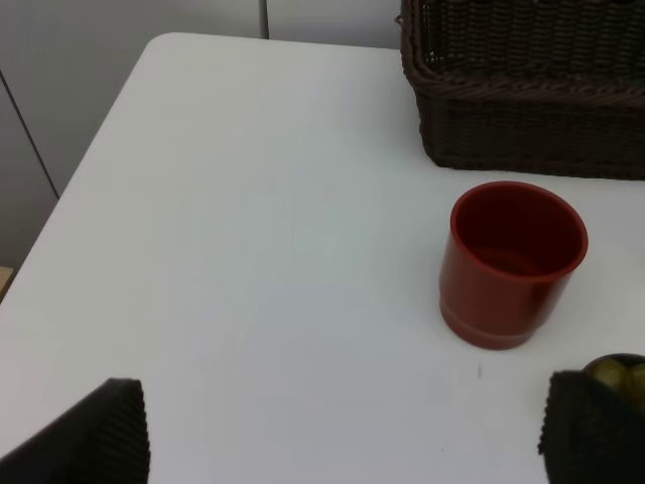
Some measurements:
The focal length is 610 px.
What depth does the camera see the cup at (514, 261) at (millimetres)? Tell me briefly.

The range from the camera to the cup at (514, 261) is 434 millimeters.

Estimate how far from the lens the point at (218, 438) is. In millimetres, please. Tell me briefly.

In camera coordinates, the point at (218, 438) has a depth of 365 millimeters.

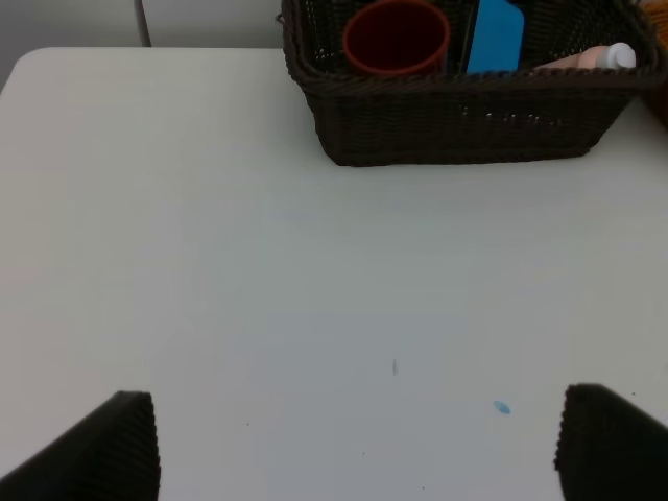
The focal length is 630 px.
What depth does the camera see the counter at (314, 293) at (millimetres)? Tell me briefly.

The range from the camera to the counter at (314, 293) is 463 millimeters.

Estimate how far from the lens the point at (627, 263) is. In millimetres, please. Tell me briefly.

In camera coordinates, the point at (627, 263) has a depth of 497 millimeters.

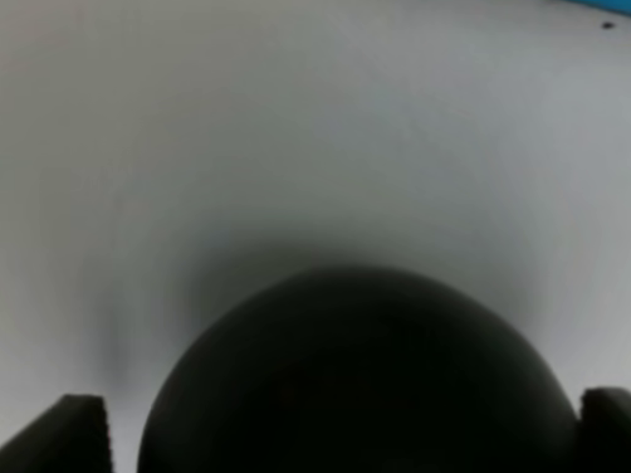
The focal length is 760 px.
What depth does the camera see the point at (576, 130) at (millimetres)? Tell me briefly.

The range from the camera to the point at (576, 130) is 127 millimeters.

Estimate how far from the lens the dark fruit at (356, 404) is. In millimetres, please. Tell me briefly.

In camera coordinates, the dark fruit at (356, 404) has a depth of 84 millimeters.

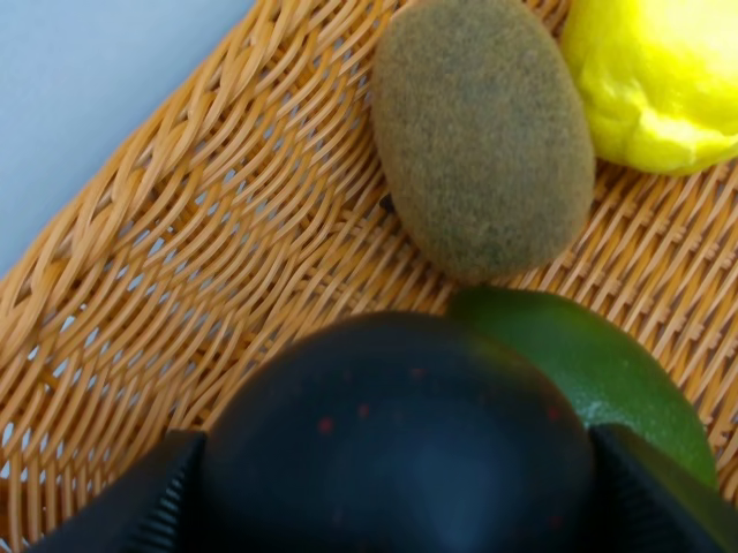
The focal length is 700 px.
What depth does the camera see the point at (442, 516) at (millimetres)? Tell me briefly.

The range from the camera to the point at (442, 516) is 79 millimeters.

Estimate how far from the lens the yellow lemon at (657, 81) is. In millimetres, please. Tell me briefly.

In camera coordinates, the yellow lemon at (657, 81) has a depth of 172 millimeters.

